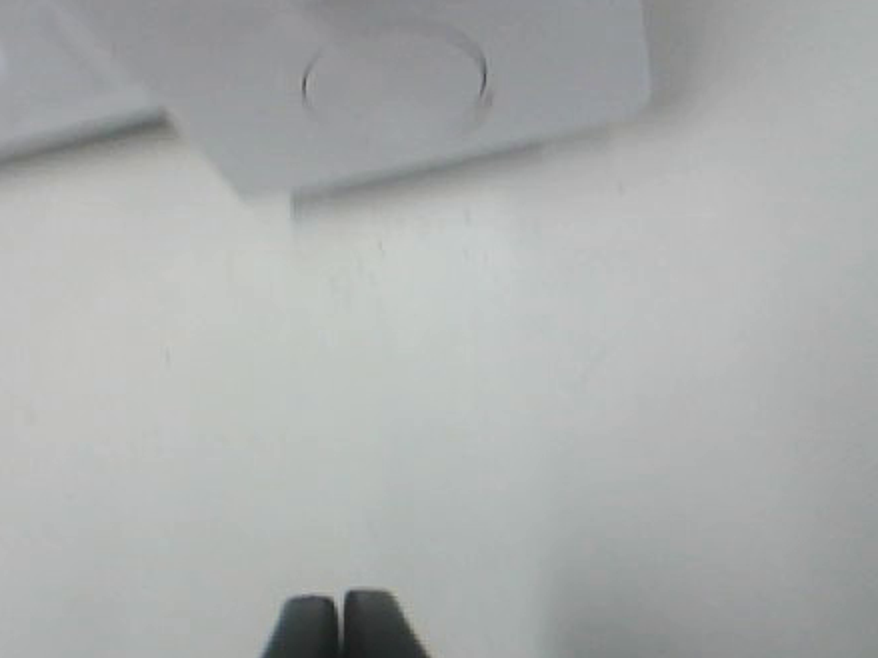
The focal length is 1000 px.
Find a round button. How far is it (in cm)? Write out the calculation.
Location: (395, 83)
Opposite edges: (303, 85), (487, 85)
Apparent size = 487 - 303 = 184 px
Real size ~ 3.6 cm
Distance from the camera = focal length * real size / apparent size = 1000 * 3.6 / 184 = 19.6 cm
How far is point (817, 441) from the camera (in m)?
0.187
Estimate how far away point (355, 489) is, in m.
0.218
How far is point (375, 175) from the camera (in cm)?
22.5
